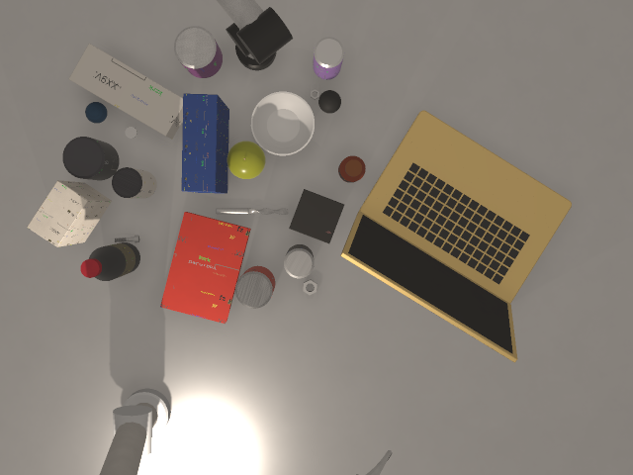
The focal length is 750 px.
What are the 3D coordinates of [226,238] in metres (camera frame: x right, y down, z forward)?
(-0.168, 0.003, 1.408)

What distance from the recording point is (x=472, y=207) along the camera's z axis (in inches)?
55.95

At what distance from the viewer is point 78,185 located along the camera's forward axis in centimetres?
134.6

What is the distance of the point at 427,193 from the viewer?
4.658 ft

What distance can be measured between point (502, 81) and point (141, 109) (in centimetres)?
67.7

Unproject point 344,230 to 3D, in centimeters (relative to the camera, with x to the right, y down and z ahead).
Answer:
(5.4, -1.4, 143.3)

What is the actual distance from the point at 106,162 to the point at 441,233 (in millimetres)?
631

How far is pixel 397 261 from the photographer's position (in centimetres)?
131.2

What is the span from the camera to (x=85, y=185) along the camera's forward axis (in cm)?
139.4

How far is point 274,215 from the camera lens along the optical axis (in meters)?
1.430

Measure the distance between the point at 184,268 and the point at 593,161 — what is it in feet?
2.648

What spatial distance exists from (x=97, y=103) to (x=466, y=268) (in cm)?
75.8

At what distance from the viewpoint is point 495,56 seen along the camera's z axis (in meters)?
1.422

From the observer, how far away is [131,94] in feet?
4.424
